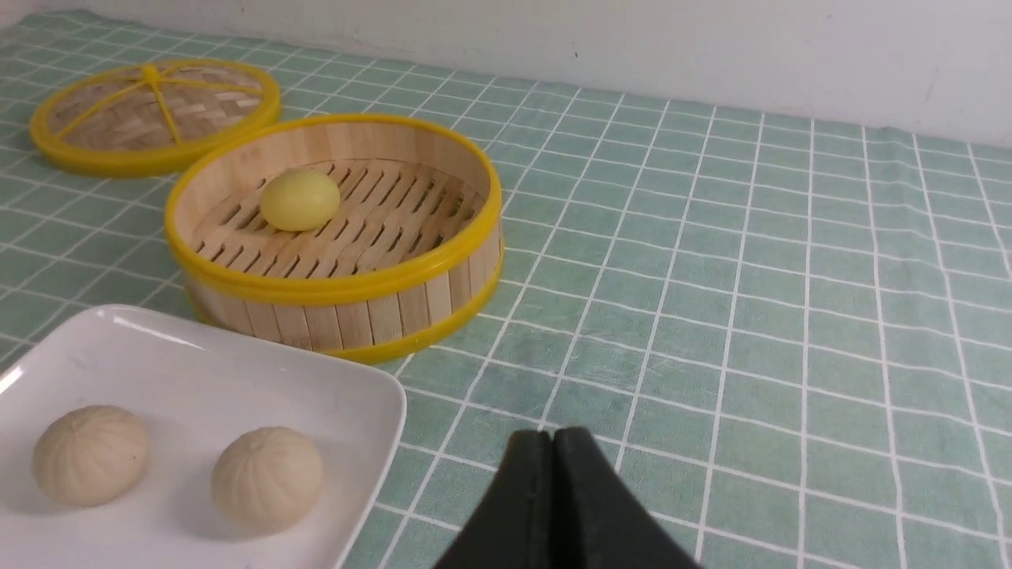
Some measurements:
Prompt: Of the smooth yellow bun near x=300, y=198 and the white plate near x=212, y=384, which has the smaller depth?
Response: The white plate is in front.

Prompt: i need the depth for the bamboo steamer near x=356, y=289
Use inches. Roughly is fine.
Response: About 17 inches from the camera.

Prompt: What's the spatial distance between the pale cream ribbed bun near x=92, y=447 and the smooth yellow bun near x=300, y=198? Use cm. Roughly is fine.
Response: My estimate is 22 centimeters.

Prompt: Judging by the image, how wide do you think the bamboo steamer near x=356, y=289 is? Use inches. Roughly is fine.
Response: Somewhere near 8 inches.

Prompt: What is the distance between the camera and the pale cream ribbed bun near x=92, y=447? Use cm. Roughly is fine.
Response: About 36 centimeters.

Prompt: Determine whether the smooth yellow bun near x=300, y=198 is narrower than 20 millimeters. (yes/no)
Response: no

